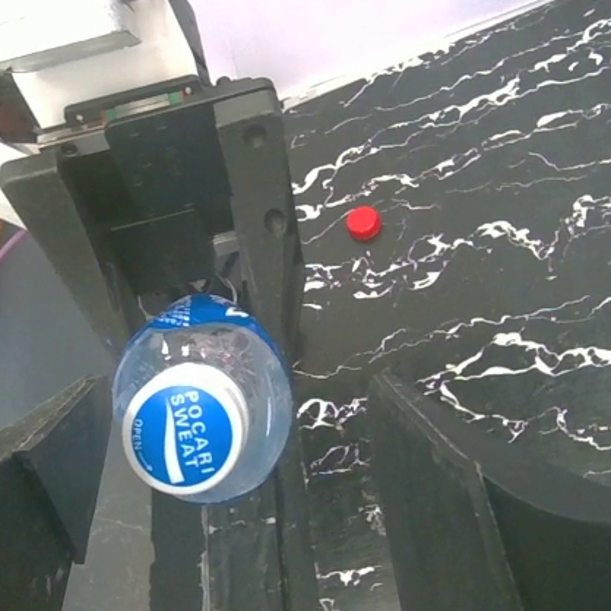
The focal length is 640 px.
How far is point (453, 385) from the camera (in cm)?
51.0
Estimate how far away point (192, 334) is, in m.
0.196
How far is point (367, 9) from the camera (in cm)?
71.7
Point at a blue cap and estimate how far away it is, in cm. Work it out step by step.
Pixel: (183, 426)
Edge pixels: (139, 476), (234, 382)
Size in pixels = √((234 - 139)² + (476 - 382)²) = 134 px
True size ≈ 3.2 cm
Distance from the camera = focal length × true size / size in pixels = 640 × 3.2 / 134 = 15.3 cm
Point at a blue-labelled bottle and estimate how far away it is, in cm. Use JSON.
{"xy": [200, 386], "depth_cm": 15.1}
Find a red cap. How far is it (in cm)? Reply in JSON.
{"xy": [363, 222], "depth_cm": 60.7}
